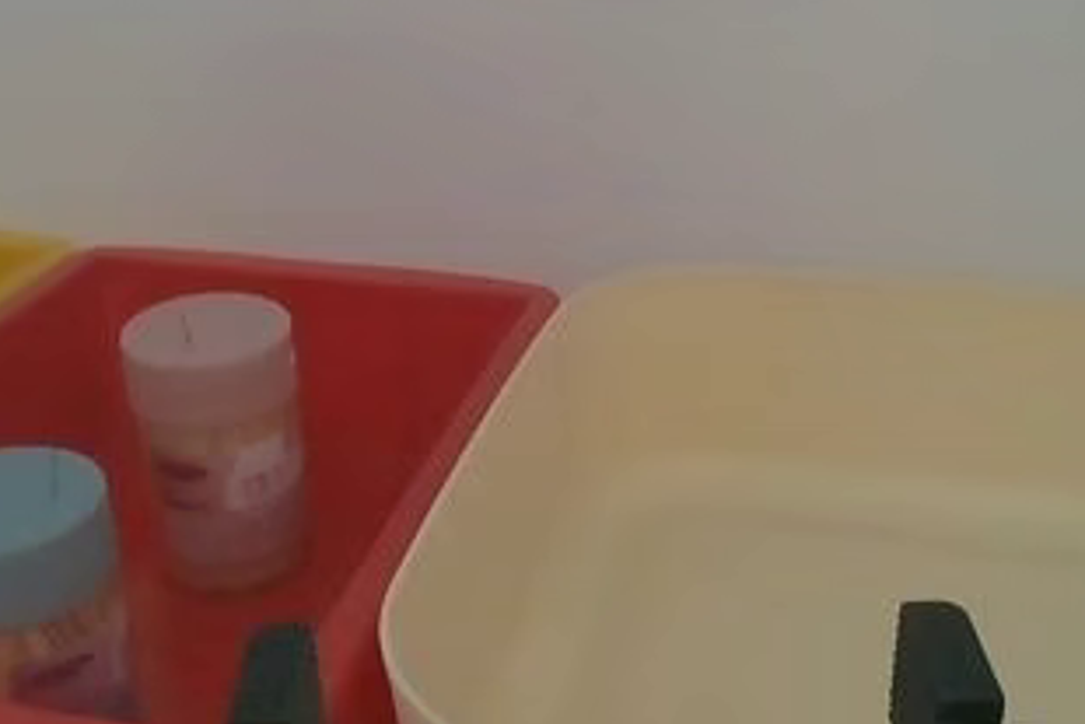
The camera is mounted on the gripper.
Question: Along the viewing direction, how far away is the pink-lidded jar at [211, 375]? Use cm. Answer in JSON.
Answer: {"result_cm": 38.7}

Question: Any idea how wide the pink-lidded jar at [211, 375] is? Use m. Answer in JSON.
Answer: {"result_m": 0.042}

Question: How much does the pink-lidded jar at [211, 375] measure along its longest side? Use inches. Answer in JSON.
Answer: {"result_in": 3.5}

